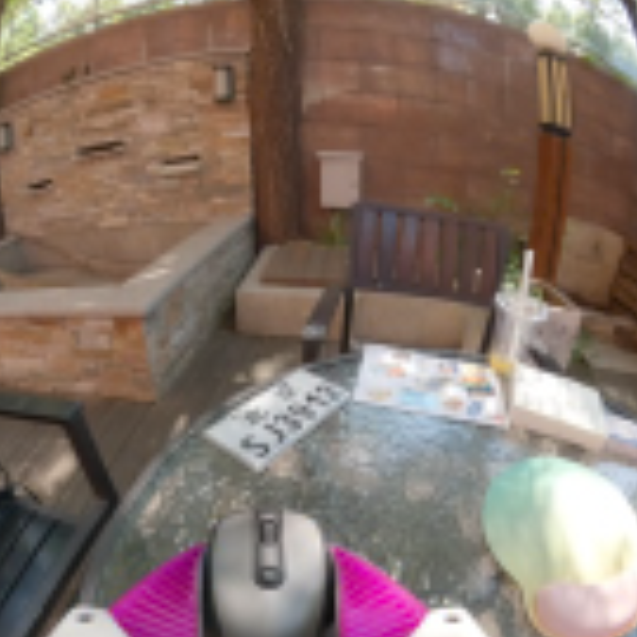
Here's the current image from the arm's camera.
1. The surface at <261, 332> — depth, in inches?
92.1 in
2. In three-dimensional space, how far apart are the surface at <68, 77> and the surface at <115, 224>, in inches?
63.6 in
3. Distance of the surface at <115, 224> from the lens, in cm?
323.2 cm
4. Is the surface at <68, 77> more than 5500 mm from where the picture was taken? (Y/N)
N
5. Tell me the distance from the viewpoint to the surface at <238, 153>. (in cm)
296.7 cm
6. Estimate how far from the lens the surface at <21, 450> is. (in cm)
137.0 cm
